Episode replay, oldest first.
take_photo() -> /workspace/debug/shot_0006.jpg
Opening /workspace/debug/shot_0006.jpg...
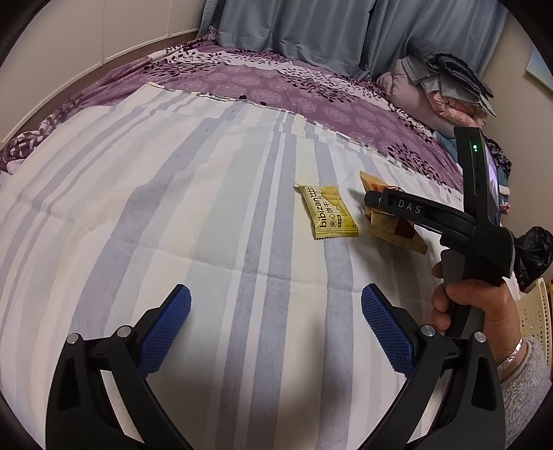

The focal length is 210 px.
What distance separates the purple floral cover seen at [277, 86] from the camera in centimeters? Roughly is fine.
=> 60
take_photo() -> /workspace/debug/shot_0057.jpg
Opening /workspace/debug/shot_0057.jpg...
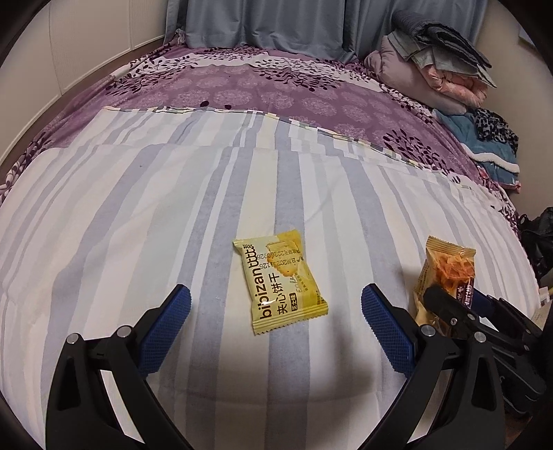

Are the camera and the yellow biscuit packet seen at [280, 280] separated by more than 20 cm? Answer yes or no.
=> No
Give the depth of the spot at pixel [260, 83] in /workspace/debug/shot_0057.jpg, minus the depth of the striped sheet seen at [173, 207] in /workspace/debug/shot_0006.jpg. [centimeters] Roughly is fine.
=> 34
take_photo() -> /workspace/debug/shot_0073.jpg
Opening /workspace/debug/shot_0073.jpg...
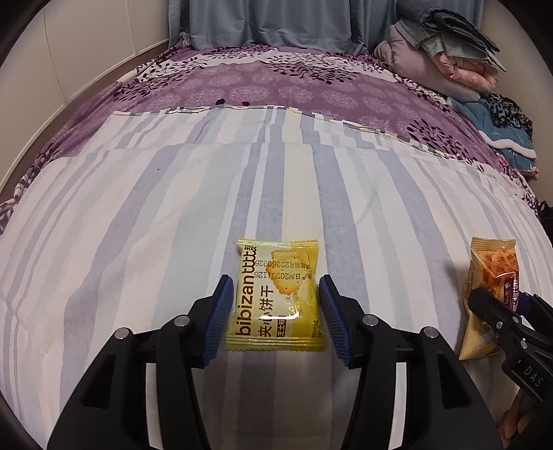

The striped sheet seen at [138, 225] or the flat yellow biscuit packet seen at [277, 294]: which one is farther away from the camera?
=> striped sheet
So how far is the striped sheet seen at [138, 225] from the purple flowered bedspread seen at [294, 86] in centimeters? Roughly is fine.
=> 51
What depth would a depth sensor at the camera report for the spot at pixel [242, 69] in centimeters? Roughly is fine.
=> 54
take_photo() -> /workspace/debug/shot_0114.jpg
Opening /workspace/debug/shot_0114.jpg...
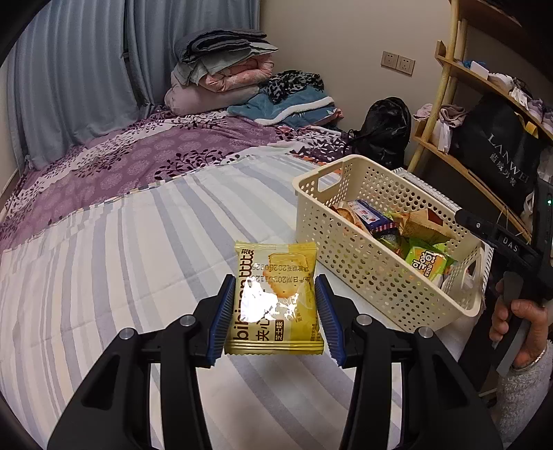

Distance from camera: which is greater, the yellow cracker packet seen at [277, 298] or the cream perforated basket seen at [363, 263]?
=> cream perforated basket
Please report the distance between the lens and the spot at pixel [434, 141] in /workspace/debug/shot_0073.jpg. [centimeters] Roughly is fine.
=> 40
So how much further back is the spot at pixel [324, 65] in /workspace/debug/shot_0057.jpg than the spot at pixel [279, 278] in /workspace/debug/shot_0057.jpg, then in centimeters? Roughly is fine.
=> 63
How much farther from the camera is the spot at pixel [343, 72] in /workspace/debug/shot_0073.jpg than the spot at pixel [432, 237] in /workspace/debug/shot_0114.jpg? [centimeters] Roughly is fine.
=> 37
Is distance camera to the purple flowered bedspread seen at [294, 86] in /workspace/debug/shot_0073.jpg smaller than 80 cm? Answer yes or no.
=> Yes
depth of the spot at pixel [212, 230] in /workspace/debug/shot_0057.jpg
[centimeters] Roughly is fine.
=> 17
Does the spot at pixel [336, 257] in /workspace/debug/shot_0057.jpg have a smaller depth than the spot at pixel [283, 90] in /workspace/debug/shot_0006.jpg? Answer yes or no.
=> Yes
